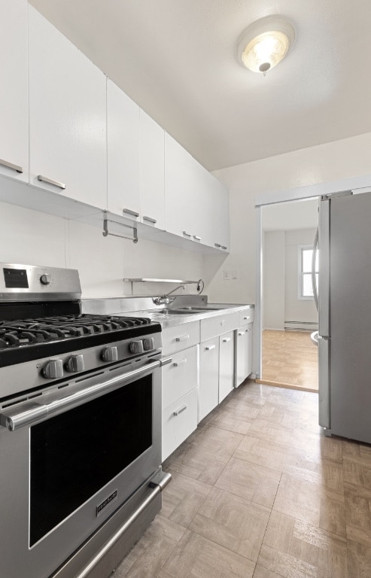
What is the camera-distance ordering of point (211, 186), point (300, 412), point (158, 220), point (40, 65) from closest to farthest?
point (40, 65), point (158, 220), point (300, 412), point (211, 186)

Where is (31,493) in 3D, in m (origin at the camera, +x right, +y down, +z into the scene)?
(-0.40, 0.53, 0.69)

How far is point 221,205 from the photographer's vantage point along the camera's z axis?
2879 millimetres

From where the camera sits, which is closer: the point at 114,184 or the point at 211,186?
the point at 114,184

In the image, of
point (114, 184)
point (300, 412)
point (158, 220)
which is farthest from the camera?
point (300, 412)

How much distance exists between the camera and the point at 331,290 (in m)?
1.87

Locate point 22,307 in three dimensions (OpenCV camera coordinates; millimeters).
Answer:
(-758, 86, 1240)

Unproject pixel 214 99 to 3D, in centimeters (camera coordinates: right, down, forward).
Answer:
(21, -140, 198)

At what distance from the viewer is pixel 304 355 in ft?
13.1

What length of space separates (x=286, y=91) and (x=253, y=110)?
27cm

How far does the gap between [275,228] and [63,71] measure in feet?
18.2

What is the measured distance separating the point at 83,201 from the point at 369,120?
2448mm

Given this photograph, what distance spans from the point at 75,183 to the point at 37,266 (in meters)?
0.45

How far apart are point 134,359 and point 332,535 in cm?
108

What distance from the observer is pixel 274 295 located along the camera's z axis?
249 inches

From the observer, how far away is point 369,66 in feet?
5.59

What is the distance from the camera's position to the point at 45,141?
1.13m

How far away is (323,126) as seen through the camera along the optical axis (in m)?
2.32

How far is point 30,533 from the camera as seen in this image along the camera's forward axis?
688 millimetres

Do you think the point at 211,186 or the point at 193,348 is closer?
the point at 193,348

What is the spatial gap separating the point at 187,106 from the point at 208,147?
63 centimetres

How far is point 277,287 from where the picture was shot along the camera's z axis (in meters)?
6.32

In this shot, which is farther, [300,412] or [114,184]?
[300,412]
